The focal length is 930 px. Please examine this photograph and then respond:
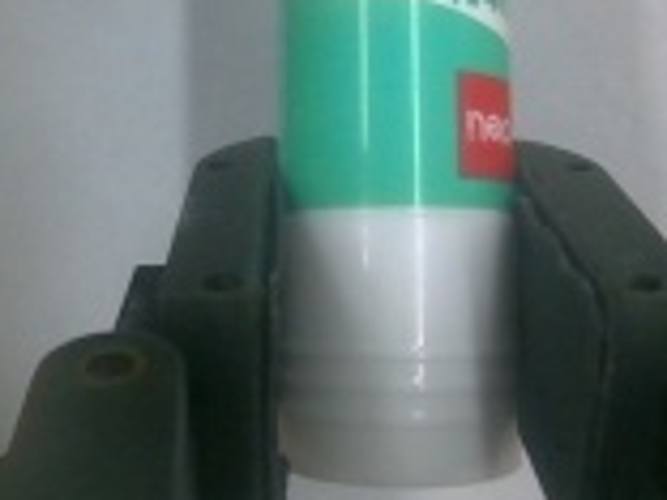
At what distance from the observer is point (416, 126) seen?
0.075 m

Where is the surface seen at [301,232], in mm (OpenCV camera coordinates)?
(-3, -2, 78)

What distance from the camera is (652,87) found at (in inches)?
6.33

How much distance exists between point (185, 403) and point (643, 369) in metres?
0.032

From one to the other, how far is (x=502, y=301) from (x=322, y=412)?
0.017m

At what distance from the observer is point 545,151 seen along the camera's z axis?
0.289 feet

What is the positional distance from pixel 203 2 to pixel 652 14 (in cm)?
7.9

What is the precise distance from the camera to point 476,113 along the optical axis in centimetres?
7.7

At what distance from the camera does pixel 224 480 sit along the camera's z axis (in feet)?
0.232

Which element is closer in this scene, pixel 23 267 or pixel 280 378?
pixel 280 378

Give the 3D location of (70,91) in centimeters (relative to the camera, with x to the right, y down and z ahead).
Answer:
(-4.5, -2.7, 15.6)

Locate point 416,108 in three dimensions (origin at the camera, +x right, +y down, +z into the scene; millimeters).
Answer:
(7, -12, 75)

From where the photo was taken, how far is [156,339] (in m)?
0.067

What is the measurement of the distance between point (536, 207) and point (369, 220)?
0.59 inches

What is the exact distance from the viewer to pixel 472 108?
3.02 inches

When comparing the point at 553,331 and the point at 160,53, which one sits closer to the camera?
the point at 553,331

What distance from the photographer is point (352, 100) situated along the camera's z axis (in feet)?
0.248

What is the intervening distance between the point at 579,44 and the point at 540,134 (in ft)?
0.058

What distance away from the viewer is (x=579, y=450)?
7.2cm

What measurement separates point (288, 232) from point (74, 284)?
0.278 feet
